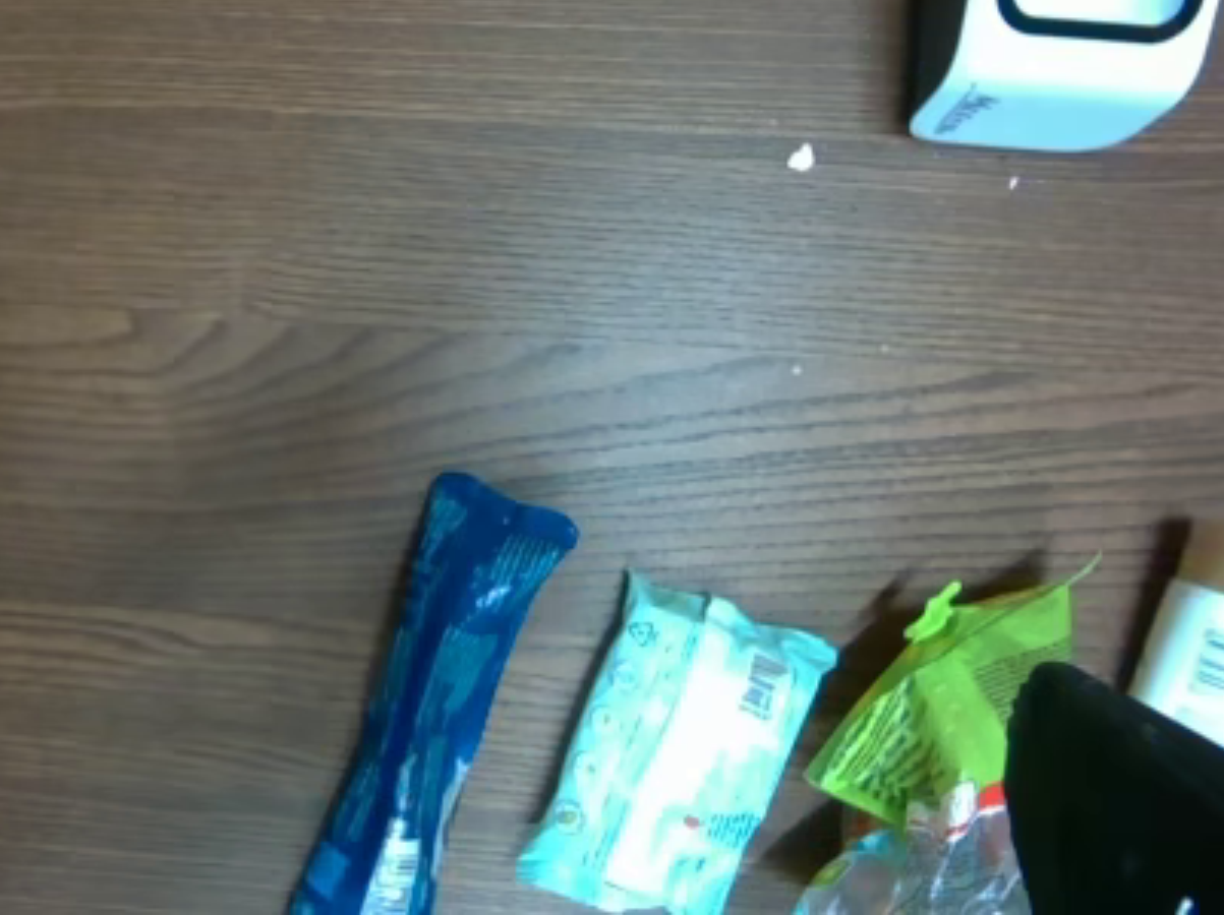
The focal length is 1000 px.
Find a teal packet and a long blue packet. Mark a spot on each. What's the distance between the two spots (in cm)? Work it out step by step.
Teal packet: at (706, 681), depth ~ 37.3 cm
Long blue packet: at (499, 544), depth ~ 37.7 cm
Gap across the image ~ 9.4 cm
Depth gap = 37.7 - 37.3 = 0.4 cm
Total distance = sqrt(gap across the image**2 + depth gap**2) = sqrt(9.4**2 + 0.4**2) = 9.4 cm
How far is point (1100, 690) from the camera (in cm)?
7.9
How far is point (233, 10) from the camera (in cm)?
42.5
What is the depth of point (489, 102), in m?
0.42
